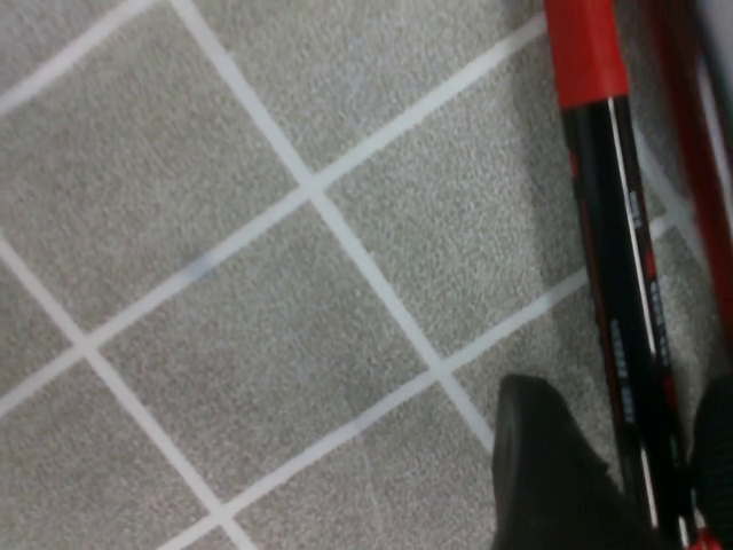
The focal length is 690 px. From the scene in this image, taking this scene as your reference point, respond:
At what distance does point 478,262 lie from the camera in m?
0.12

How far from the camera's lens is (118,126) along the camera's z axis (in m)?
0.12

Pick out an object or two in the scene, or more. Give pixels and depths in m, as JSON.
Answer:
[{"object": "pen", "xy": [659, 460], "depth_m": 0.114}]

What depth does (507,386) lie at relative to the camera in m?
0.11

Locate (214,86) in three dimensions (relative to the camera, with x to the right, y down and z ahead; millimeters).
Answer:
(-24, -33, 118)

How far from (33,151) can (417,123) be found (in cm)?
6.6

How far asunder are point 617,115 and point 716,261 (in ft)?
0.10

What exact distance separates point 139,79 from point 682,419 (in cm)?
11.0

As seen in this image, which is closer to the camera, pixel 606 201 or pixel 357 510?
pixel 606 201

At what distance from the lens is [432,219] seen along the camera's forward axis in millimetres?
121

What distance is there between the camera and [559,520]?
6.8cm

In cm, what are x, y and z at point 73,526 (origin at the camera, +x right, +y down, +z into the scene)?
(-5.4, 4.6, 13.2)

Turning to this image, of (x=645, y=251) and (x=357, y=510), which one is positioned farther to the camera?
(x=357, y=510)

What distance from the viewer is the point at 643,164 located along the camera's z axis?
0.380 ft

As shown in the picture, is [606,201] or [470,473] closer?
[606,201]

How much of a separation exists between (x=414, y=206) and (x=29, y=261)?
68mm

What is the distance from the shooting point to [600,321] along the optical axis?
115mm

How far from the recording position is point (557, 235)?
0.12m
